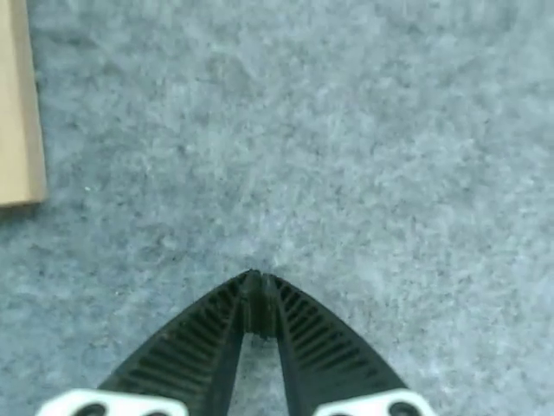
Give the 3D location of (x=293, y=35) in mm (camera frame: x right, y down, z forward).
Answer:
(2, -54, 124)

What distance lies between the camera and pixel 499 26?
0.405 ft

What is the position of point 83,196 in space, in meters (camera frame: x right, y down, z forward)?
(-0.065, -0.004, 0.124)

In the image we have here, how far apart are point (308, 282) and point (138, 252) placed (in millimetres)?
55

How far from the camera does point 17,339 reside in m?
0.123

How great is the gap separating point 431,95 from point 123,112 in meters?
0.098

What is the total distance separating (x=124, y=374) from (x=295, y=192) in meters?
0.069

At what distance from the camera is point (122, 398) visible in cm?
7.4

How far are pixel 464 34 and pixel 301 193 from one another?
0.072m

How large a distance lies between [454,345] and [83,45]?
0.151m

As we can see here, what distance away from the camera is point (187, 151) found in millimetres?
124

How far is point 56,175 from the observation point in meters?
0.125

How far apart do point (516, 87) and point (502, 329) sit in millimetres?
76

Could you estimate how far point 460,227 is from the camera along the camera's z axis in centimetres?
12.3

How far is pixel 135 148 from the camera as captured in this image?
12.4 cm

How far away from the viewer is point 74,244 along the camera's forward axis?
0.407 ft

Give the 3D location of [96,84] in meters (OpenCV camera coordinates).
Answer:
(-0.061, -0.039, 0.125)

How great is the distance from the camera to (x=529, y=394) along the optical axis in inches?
4.79
